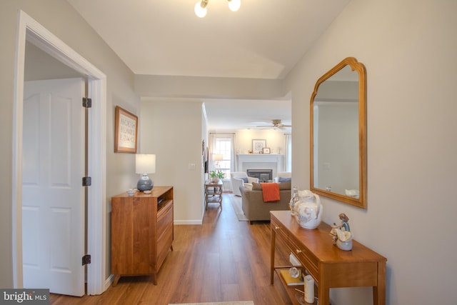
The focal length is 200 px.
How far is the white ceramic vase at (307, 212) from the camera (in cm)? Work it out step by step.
Opposite edges: (307, 189), (307, 229)
Physical size ≈ 31.3 cm
Apparent size = 229 - 189 = 40 px
Depth = focal length · physical size / apparent size = 200 · 31.3 / 40 = 156.5 cm
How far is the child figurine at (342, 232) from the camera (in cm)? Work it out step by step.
Opposite edges: (340, 213), (347, 250)
Physical size ≈ 24.3 cm
Apparent size = √((347 - 340)² + (250 - 213)²) = 38 px
Depth = focal length · physical size / apparent size = 200 · 24.3 / 38 = 127.9 cm
